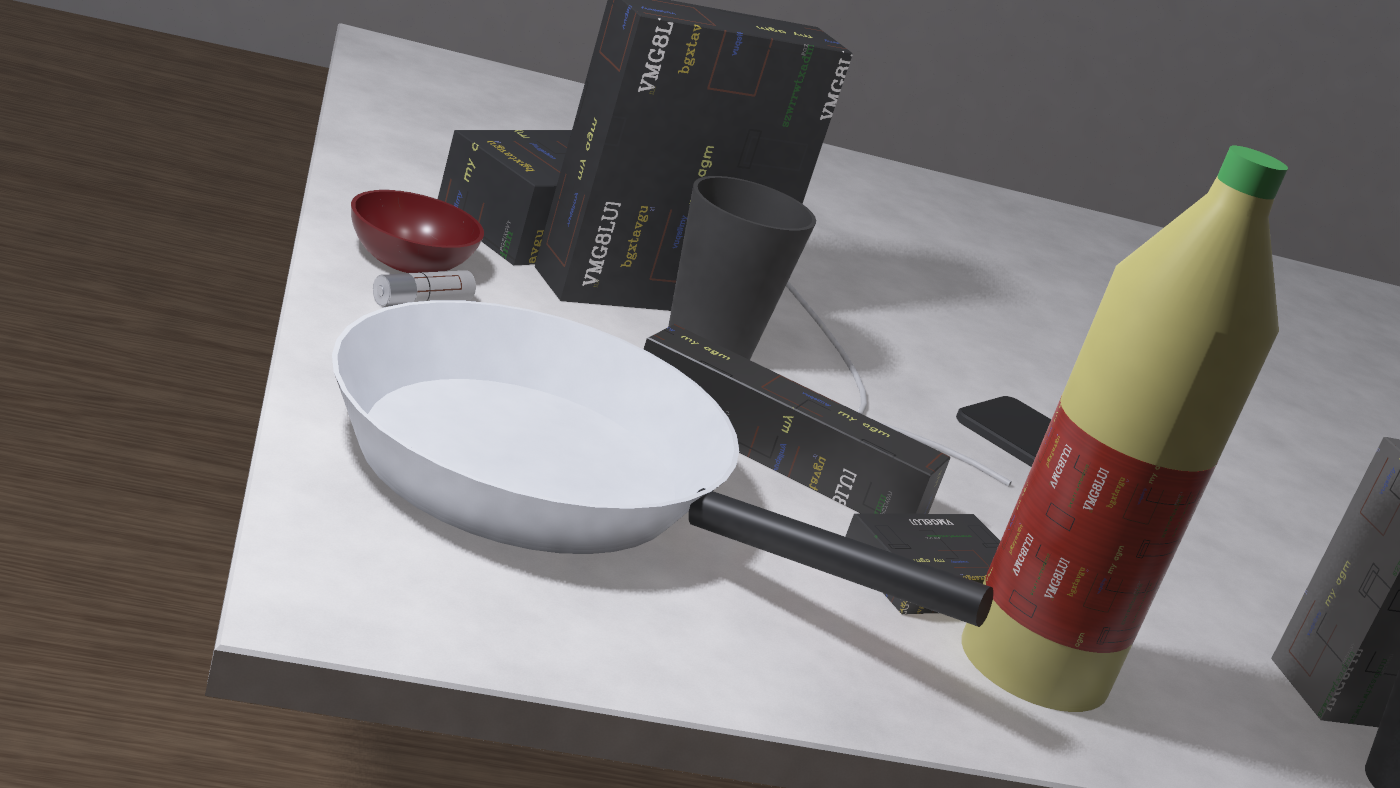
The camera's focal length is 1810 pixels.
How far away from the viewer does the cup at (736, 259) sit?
Approximately 122.6 centimetres
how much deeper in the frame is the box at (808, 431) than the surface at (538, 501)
Approximately 19.2 centimetres
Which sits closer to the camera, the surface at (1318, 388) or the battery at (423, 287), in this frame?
The battery at (423, 287)
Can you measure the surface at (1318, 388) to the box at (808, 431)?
Approximately 68.4 centimetres
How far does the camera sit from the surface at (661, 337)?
Approximately 117.1 centimetres
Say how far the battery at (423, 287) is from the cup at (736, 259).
Approximately 21.1 centimetres
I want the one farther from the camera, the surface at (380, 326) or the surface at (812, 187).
The surface at (812, 187)
